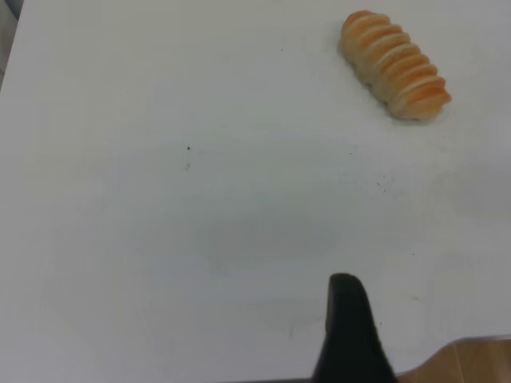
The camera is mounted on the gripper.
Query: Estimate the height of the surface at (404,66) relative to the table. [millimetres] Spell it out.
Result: Forty-two millimetres
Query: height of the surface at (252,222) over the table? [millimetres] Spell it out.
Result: Zero millimetres
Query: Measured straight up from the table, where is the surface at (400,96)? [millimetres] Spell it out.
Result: Thirty-three millimetres
